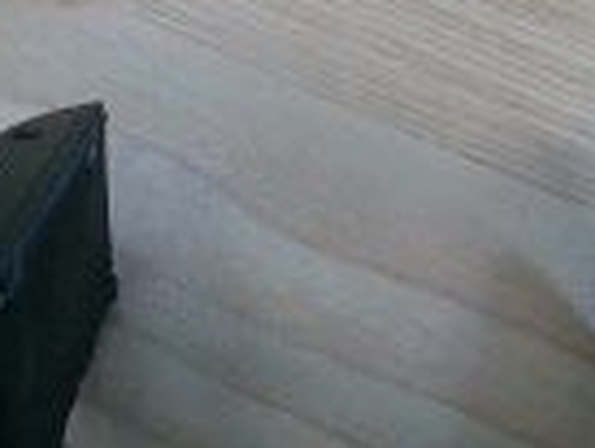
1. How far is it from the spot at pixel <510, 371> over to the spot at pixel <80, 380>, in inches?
1.9
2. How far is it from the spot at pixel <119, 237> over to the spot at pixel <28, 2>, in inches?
1.4
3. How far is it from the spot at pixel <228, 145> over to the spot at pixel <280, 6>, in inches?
0.9
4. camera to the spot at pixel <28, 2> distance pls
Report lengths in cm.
12.4
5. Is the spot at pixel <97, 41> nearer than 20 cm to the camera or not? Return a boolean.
True
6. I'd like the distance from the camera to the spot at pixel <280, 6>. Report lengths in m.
0.128
